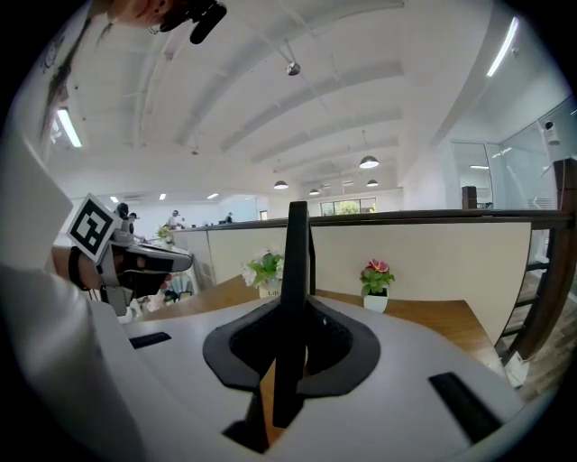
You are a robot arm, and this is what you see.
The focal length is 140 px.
Distance, the flowers at pixel 264,268 to the potted plant at pixel 378,281?
0.35 meters
How far is the flowers at pixel 264,268 from me, looking through this camera?
0.44 meters
Check whether the spot at 320,115 lies at a greater depth than the potted plant at pixel 378,281. Return a boolean.
true
For this image, determine the depth of the spot at 249,169.
4.87 meters
In the actual world, the spot at 186,251 is how far from the spot at 178,158?
3.89 meters
From where this photo was taken, how far away is the spot at 410,223?
0.33 meters
Say whether the spot at 186,251 is located less than 2 meters from the camera that shot this. Return a boolean.
true
Order the spot at 196,133 and the spot at 347,187 by distance to the camera: which is closest?
the spot at 196,133
